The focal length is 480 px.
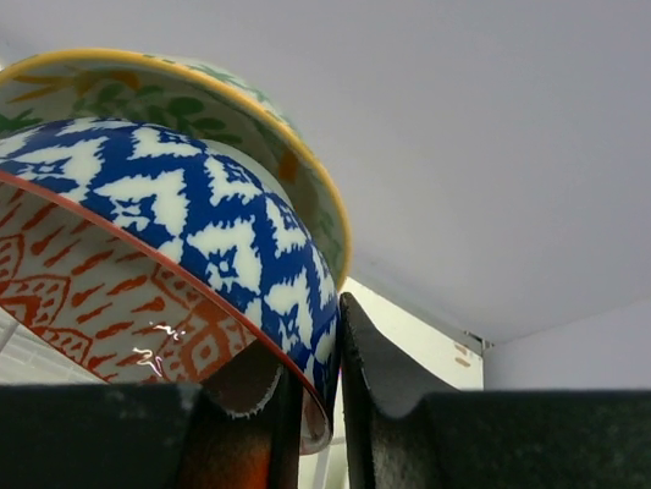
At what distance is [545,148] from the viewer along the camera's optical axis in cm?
44.5

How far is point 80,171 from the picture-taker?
85 millimetres

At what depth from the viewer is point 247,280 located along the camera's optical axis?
0.297 ft

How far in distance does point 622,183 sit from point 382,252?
27.1cm

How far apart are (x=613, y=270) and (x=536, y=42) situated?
323 mm

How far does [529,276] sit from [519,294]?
0.040 metres

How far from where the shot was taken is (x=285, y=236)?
4.09 inches

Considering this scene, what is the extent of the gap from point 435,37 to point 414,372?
0.356 meters

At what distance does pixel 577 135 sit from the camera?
1.406 feet

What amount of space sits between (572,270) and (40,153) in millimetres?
603

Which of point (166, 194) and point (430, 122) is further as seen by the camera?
point (430, 122)

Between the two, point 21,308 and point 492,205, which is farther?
point 492,205

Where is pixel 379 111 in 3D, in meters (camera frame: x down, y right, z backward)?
(-0.124, 0.050, -0.445)

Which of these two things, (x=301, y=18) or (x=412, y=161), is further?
(x=412, y=161)

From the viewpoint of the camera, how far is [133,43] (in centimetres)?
43.1

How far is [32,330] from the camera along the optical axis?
15.8 cm

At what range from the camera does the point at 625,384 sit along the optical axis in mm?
575

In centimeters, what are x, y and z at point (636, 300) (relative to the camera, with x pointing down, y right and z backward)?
(7.0, 39.4, -60.1)

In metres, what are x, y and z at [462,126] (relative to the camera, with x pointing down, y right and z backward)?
(-0.109, 0.127, -0.442)

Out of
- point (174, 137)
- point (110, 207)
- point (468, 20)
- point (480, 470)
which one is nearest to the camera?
point (480, 470)

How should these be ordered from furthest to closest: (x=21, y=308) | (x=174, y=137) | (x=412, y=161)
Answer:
(x=412, y=161) > (x=21, y=308) > (x=174, y=137)

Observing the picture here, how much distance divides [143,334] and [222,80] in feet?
0.333

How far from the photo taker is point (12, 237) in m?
0.147
